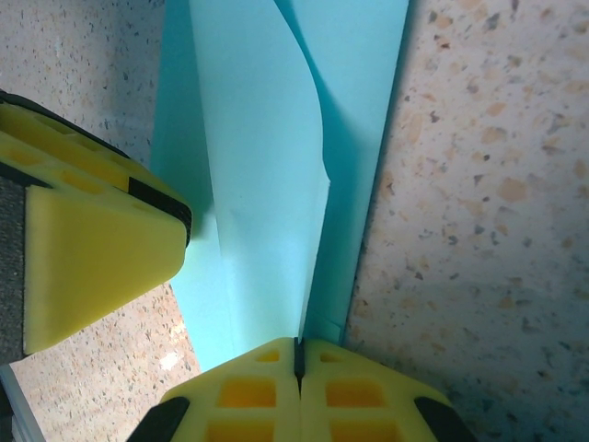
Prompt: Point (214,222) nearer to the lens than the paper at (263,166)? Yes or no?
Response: no

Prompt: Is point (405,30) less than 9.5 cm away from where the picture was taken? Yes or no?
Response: yes

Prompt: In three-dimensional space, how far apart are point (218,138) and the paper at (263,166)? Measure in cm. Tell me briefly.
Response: The distance of point (218,138) from the paper at (263,166) is about 2.1 cm.

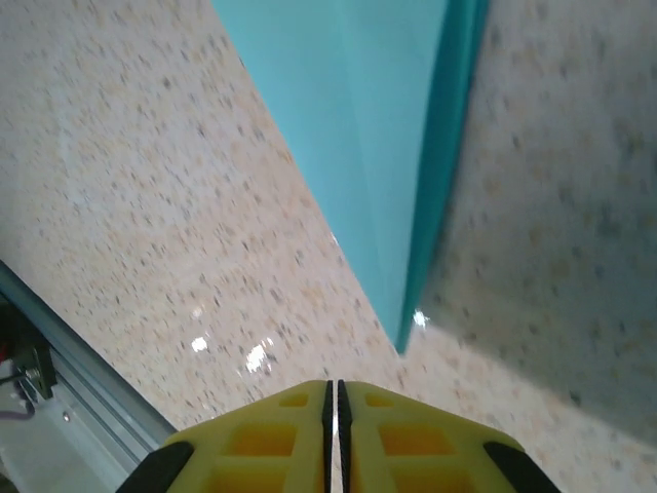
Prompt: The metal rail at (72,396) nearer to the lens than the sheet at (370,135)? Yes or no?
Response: no

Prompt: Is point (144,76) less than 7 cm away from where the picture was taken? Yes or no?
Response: no

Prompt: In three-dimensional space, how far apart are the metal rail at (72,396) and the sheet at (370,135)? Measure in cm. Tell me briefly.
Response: The distance of the metal rail at (72,396) from the sheet at (370,135) is about 38.1 cm.

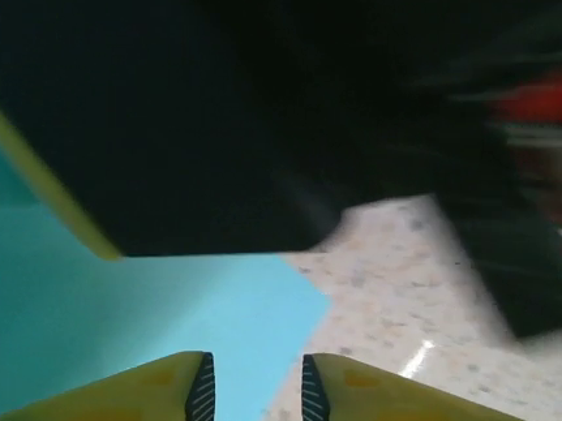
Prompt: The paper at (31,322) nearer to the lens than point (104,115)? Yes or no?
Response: no

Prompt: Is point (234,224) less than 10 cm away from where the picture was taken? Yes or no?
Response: yes

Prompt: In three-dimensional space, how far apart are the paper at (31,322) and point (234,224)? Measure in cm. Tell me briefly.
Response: The distance of the paper at (31,322) from point (234,224) is about 6.6 cm.

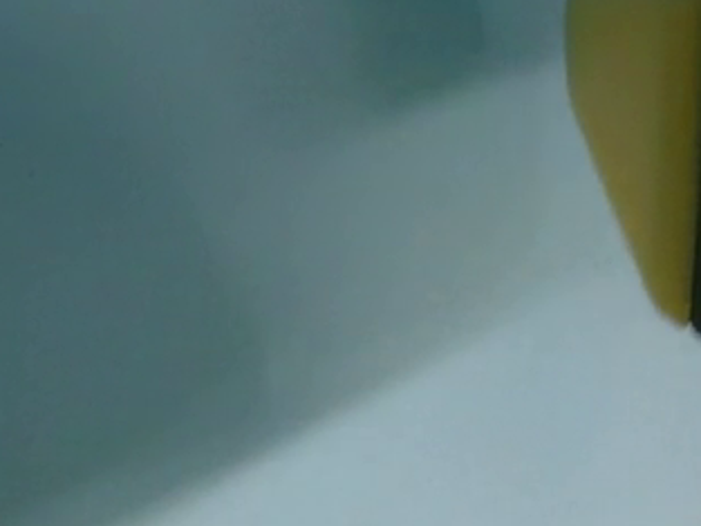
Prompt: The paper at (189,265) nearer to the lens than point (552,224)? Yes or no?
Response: yes

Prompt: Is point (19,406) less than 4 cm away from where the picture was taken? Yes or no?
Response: no

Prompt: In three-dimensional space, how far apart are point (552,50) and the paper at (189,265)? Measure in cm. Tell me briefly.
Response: The distance of point (552,50) from the paper at (189,265) is about 6.5 cm.

